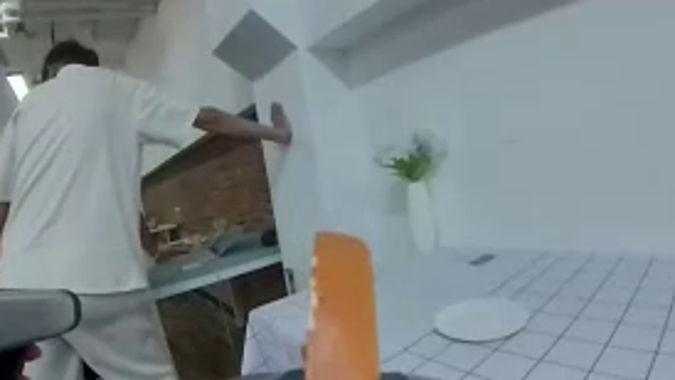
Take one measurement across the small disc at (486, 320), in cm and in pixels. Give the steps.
Real size ~ 15.3 cm
Endpoints: (434, 320), (528, 320)
Size in the image = 528 - 434 = 94 px
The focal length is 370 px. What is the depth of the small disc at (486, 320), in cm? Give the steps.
Depth = focal length * real size / size in the image = 370 * 15.3 / 94 = 60.2 cm
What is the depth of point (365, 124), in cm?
130.3
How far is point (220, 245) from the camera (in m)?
1.688
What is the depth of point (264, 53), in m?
1.327
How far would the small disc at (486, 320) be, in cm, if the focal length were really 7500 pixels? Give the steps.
Depth = focal length * real size / size in the image = 7500 * 15.3 / 94 = 1220.7 cm
